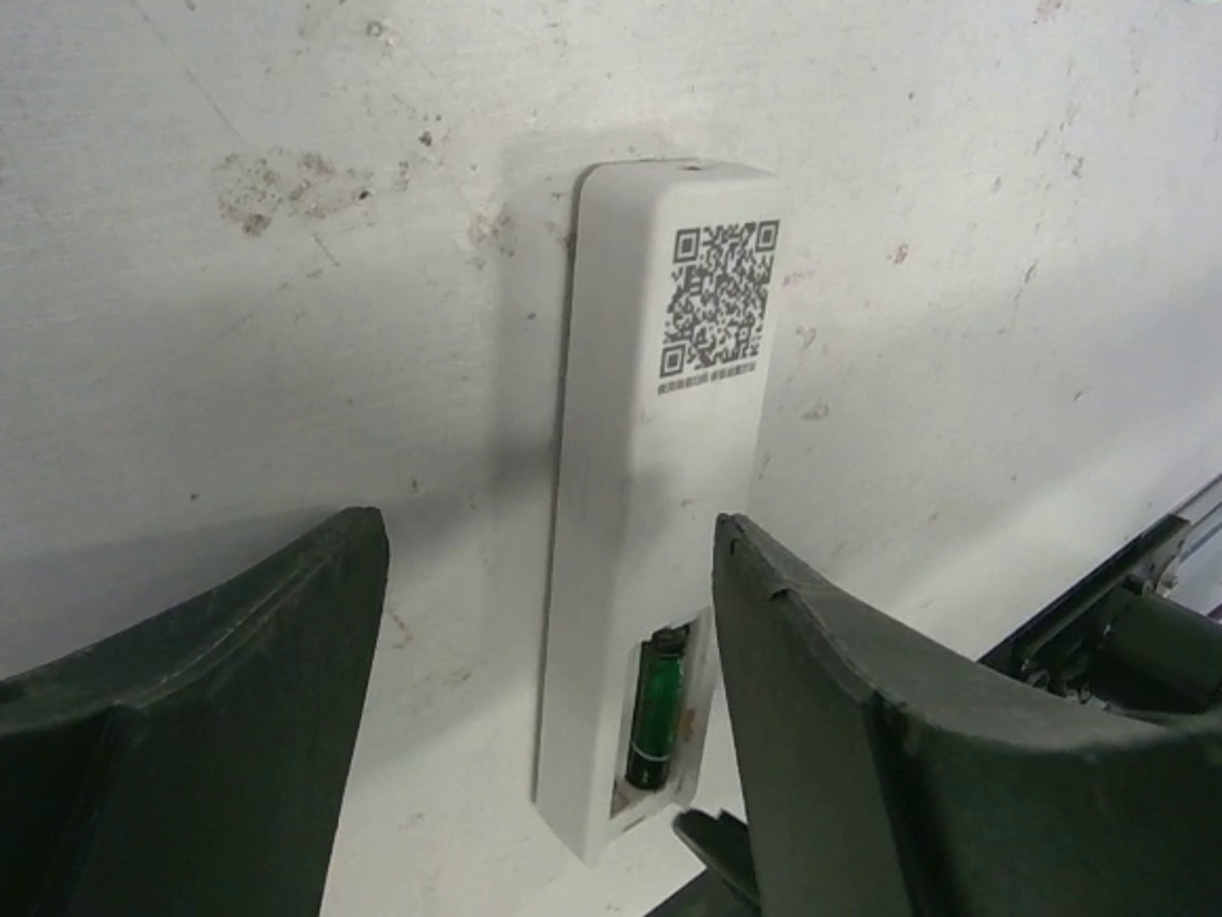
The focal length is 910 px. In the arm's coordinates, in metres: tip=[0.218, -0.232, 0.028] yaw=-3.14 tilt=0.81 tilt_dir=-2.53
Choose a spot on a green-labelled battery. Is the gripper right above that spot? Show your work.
Green-labelled battery: pixel (665, 648)
Where the gripper would land: (474, 478)
Gap right in the image ≈ 0.031 m
Gap up in the image ≈ -0.043 m
Image right, in the arm's axes = (cos(yaw), sin(yaw)) = (cos(-3.14), sin(-3.14)) = (-1.000, -0.002)
Image up, in the arm's axes = (-sin(yaw), cos(yaw)) = (0.002, -1.000)
Move = gap right × image right + gap up × image up = 0.031 × (-1.000, -0.002) + (-0.043) × (0.002, -1.000) = (-0.031, 0.043) m
Target = tip + move = (0.218, -0.232) + (-0.031, 0.043) = (0.187, -0.189) m
Length of the move = √((-0.031)² + 0.043²) = 0.053 m
Lined up (within 0.02 m)? 0.053 ≥ 0.02, so no
